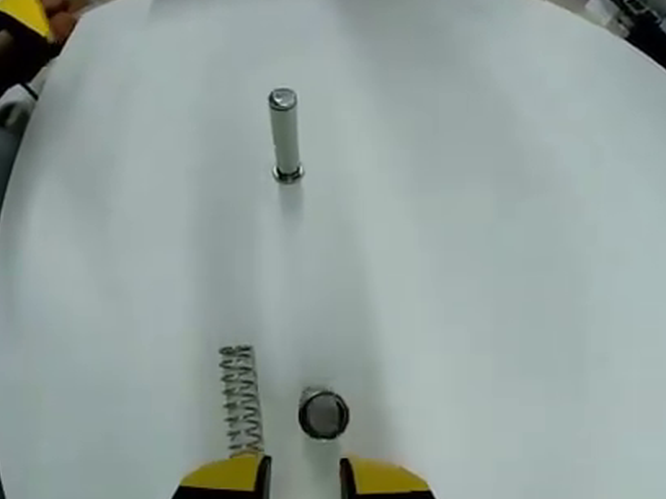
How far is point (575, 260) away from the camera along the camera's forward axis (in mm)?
185

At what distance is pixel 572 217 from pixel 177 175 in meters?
0.253

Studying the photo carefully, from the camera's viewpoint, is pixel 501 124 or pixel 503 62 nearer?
pixel 501 124

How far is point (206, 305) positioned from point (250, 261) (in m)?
0.030

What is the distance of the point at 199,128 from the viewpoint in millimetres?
196

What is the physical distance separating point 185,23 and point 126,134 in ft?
0.464

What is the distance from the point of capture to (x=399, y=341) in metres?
0.157

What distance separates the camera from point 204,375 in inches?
5.66

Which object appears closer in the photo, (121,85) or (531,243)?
(531,243)

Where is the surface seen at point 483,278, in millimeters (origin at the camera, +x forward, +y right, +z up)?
(173, 81, -13)

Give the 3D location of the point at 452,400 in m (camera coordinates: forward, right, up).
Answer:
(0.149, 0.060, -0.070)

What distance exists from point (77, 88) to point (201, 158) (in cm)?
16.9

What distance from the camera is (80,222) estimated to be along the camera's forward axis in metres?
0.169

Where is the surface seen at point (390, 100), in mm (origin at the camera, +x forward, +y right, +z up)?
(215, 40, 100)

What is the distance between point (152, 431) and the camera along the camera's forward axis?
0.131 metres

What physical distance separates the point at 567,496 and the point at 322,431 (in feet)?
0.526

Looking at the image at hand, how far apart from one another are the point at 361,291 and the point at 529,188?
0.137 m

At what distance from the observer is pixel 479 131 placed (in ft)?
0.699

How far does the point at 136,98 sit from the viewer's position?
207 mm

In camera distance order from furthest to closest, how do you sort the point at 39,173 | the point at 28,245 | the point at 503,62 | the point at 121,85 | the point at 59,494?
the point at 503,62 → the point at 121,85 → the point at 39,173 → the point at 28,245 → the point at 59,494

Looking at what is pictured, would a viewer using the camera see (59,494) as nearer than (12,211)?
Yes

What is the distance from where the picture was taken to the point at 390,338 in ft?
0.517

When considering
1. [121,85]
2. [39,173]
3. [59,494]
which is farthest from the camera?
[121,85]
